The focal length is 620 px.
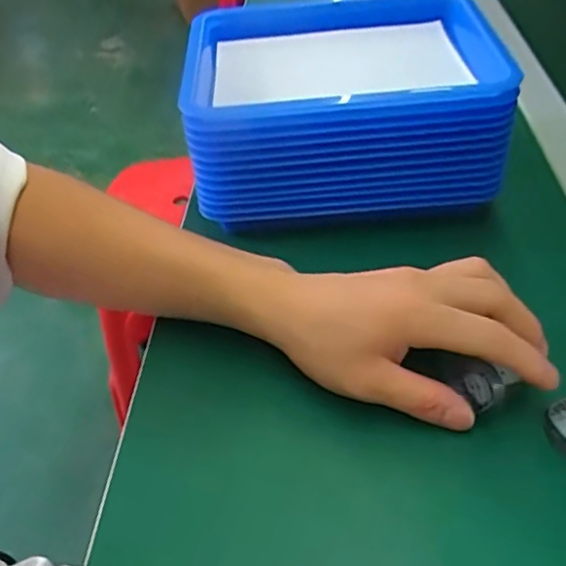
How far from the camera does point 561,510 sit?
301 millimetres

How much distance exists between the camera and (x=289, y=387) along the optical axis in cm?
33.9

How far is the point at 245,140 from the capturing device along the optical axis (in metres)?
0.404

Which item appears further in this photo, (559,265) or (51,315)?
(51,315)

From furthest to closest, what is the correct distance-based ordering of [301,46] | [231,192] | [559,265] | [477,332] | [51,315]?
1. [51,315]
2. [301,46]
3. [231,192]
4. [559,265]
5. [477,332]

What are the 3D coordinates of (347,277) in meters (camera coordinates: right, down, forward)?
(0.035, -0.003, 0.332)

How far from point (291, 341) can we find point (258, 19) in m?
0.298

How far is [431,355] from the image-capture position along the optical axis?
1.004 ft

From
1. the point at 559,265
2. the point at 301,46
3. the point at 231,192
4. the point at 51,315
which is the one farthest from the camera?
the point at 51,315

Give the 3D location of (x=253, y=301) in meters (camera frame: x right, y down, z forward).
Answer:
(-0.016, 0.010, 0.334)

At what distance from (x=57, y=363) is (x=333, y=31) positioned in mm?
1146

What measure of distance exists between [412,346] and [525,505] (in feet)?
0.318

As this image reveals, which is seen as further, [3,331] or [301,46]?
[3,331]

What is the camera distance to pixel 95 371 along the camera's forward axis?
55.03 inches

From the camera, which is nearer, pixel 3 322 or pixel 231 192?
pixel 231 192

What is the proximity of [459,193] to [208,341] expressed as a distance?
0.674 ft

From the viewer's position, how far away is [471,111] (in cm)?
38.8

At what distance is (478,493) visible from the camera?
0.312m

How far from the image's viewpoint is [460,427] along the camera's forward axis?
31.1 centimetres

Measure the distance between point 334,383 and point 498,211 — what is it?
0.194m

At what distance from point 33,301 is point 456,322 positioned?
1.342 metres

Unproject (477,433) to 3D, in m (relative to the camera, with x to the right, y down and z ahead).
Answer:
(0.100, 0.077, 0.315)

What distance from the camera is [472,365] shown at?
30.6 cm
